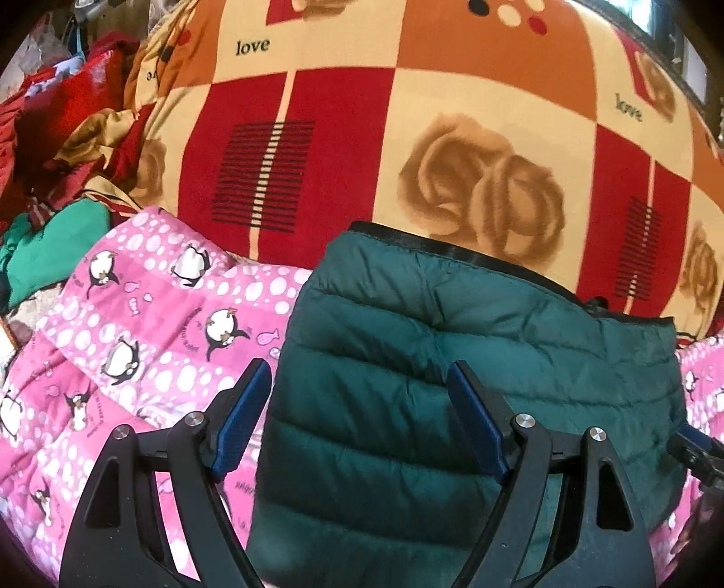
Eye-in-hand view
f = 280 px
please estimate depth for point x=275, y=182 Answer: Around 29.4 centimeters.
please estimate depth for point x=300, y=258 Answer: Around 30.8 centimeters.
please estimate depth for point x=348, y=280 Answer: Around 17.6 centimeters.
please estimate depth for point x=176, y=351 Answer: Around 21.4 centimeters.
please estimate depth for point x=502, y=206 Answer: Around 26.1 centimeters.
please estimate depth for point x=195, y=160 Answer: Around 29.6 centimeters.
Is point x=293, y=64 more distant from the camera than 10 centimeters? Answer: yes
